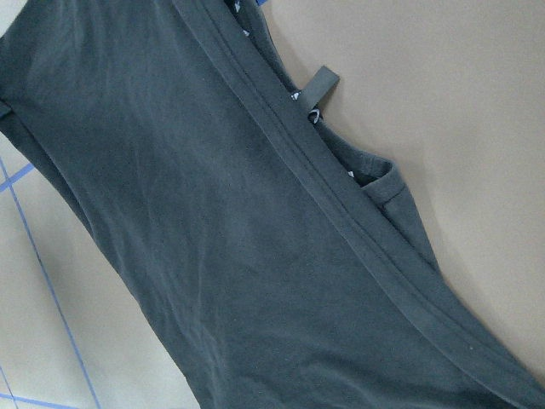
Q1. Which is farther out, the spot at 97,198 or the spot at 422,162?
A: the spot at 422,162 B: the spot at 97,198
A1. B

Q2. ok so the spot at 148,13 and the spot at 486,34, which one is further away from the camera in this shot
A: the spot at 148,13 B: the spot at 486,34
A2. A

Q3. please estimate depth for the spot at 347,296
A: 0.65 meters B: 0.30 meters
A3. B

